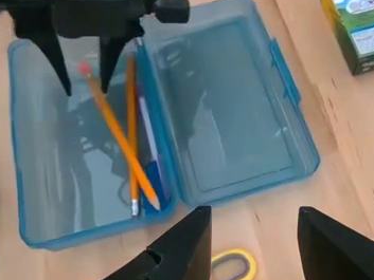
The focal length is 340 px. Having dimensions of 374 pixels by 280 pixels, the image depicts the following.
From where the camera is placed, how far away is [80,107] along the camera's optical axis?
37.4cm

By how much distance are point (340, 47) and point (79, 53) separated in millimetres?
280

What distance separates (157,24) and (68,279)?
275 millimetres

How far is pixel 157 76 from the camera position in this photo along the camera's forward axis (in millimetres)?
366

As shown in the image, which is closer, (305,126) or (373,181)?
(373,181)

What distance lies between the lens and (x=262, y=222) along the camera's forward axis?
284 mm

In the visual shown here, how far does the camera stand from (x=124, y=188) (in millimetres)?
326

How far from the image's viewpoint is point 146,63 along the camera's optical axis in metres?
0.369

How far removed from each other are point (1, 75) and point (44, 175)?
5.75 inches

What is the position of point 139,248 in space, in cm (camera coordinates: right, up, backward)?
(-4.1, -9.5, -30.1)

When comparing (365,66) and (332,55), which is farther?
(332,55)

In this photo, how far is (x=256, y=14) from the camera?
371 mm

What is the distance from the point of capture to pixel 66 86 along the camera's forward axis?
337 millimetres

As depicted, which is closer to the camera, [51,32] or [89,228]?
[51,32]

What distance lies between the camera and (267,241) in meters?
0.277

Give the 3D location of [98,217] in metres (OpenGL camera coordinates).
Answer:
(-0.080, -0.071, -0.321)

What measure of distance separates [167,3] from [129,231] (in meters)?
0.200
